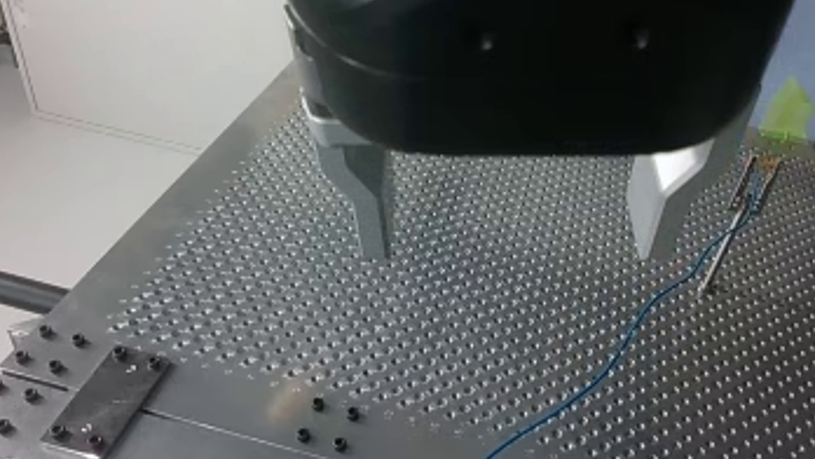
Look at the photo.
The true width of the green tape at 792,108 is 70 millimetres.
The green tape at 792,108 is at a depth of 1065 millimetres.
